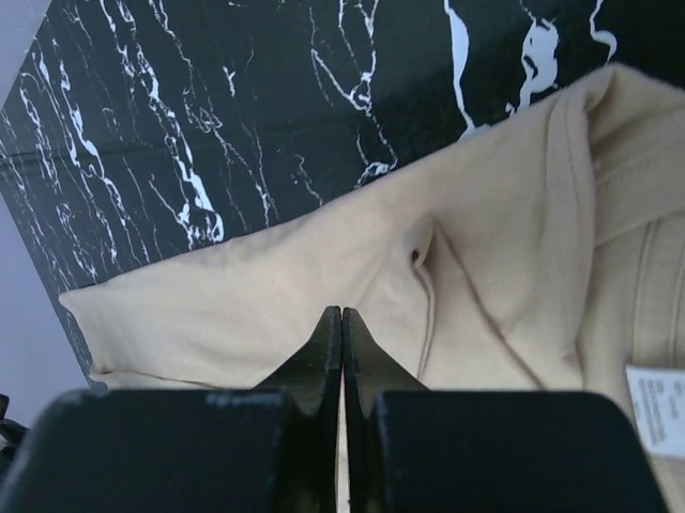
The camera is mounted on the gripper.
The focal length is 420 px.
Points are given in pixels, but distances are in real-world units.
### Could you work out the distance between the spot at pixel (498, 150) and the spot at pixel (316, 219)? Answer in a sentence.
The distance is about 0.094 m.

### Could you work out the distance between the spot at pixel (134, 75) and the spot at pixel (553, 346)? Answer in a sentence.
The distance is about 0.303 m.

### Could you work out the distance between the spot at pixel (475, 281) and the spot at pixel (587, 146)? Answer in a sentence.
The distance is about 0.068 m.

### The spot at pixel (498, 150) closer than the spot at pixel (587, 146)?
no

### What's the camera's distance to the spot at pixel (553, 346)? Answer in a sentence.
It's about 0.153 m away.

